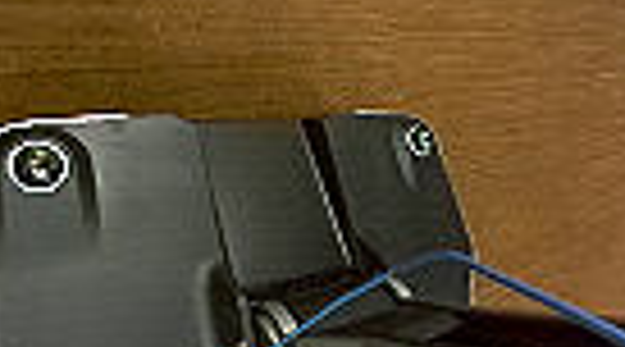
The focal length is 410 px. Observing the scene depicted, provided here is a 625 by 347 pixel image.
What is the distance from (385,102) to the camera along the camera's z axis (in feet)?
3.238

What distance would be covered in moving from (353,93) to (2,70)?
664 millimetres

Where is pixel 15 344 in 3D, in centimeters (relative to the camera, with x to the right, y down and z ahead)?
(-27.8, 16.1, 37.7)

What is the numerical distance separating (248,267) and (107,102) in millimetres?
449

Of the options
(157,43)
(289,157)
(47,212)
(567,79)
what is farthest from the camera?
(567,79)

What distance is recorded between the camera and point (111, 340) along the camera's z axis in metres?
0.413

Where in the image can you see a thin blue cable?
(449,257)

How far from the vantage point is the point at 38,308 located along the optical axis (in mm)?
393

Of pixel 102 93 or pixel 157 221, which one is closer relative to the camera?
pixel 157 221

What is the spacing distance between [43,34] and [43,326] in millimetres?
564

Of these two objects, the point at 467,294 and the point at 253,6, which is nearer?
the point at 467,294

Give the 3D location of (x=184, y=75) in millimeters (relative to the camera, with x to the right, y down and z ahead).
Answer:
(-248, -190, 807)

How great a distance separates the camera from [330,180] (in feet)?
2.007

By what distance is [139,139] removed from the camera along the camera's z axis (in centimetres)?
48.6

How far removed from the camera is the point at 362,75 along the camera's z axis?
0.985 metres

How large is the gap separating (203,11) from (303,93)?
263 millimetres

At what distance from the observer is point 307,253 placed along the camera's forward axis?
567mm

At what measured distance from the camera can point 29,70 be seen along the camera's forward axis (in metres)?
0.707
